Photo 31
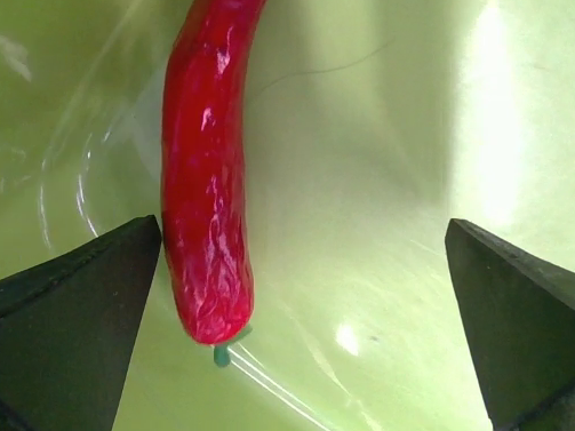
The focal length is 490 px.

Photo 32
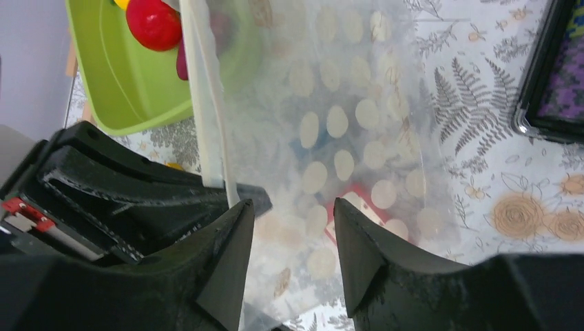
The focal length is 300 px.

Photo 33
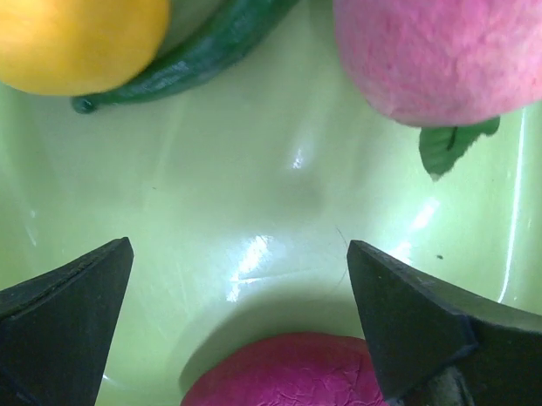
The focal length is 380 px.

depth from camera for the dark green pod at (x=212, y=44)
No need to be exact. The picture puts the dark green pod at (x=212, y=44) at a depth of 13 centimetres.
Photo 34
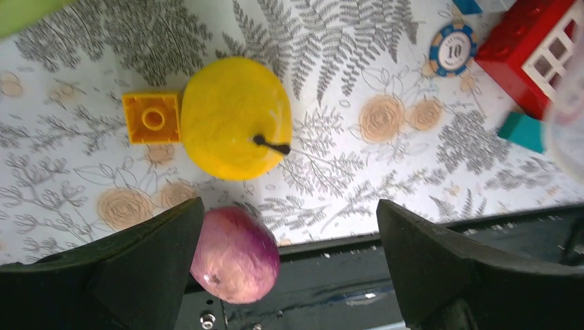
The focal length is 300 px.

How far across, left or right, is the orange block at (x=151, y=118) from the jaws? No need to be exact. To be in line with the orange block at (x=151, y=118), the fingertips should slide 9 centimetres left.
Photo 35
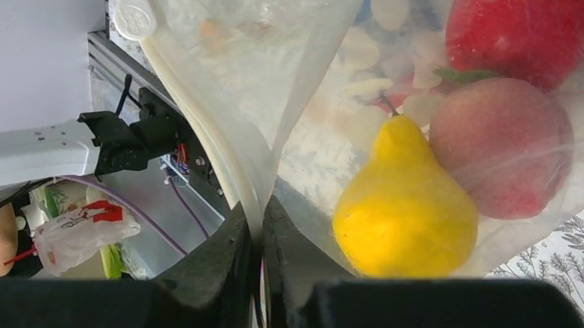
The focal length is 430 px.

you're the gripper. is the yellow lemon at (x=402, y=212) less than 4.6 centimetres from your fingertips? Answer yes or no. no
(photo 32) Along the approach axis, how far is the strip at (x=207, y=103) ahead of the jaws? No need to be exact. The remaining forward travel before the fingers are even with the strip at (x=207, y=103) is 5 centimetres.
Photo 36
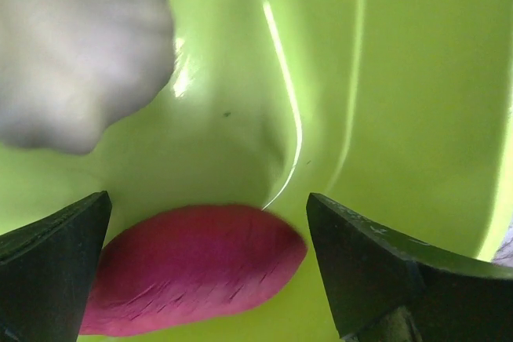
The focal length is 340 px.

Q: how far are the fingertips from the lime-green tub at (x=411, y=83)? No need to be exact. The gap from the gripper tips to the lime-green tub at (x=411, y=83) is around 9 centimetres.
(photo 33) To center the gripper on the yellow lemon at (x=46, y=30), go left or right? The yellow lemon at (x=46, y=30) is positioned to the gripper's left.
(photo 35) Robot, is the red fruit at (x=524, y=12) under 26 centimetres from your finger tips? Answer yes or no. yes
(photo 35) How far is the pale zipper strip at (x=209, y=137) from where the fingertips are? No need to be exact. Measured from the fingertips, the pale zipper strip at (x=209, y=137) is 3 centimetres away.
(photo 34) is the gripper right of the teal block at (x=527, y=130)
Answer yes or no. no
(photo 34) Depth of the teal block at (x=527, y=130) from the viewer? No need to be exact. The camera is separated from the teal block at (x=527, y=130) by 26 centimetres.
